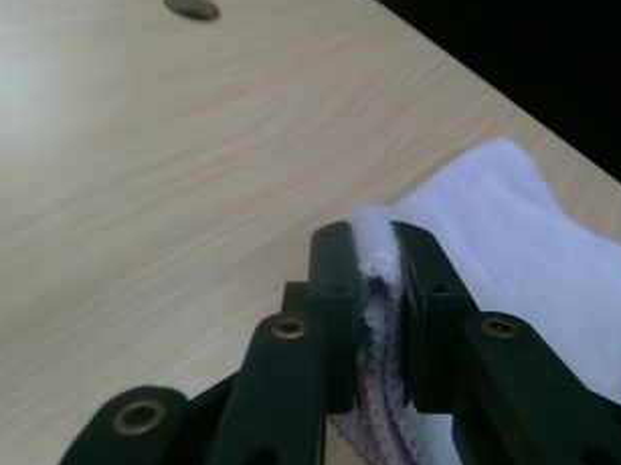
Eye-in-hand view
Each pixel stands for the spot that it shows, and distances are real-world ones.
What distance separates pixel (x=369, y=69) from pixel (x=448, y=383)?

Around 39.8 centimeters.

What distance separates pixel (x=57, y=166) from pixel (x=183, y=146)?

Around 7.2 centimeters.

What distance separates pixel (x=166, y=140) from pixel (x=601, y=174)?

Around 43.9 centimeters.

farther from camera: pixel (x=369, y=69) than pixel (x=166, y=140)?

yes

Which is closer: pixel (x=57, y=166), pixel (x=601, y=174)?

Pixel (x=57, y=166), it seems.

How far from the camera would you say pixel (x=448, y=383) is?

Looks like 7.8 centimeters.

